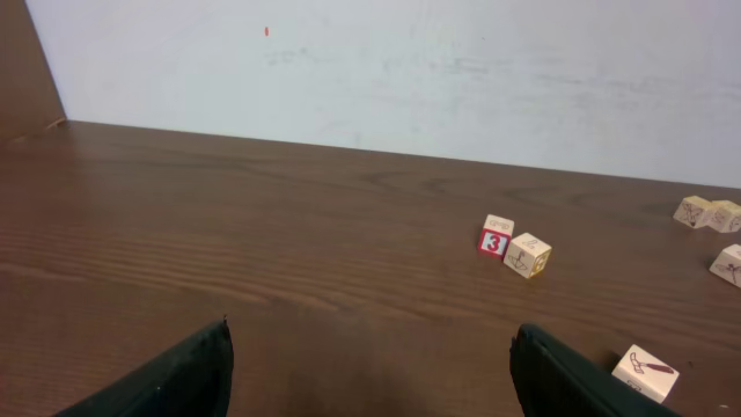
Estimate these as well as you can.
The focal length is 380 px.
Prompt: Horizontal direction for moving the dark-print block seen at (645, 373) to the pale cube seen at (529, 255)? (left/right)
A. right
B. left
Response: B.

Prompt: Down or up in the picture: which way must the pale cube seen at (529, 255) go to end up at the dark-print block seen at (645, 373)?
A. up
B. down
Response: B.

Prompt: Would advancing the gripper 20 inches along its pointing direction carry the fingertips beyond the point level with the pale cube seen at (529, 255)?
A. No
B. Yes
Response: B.

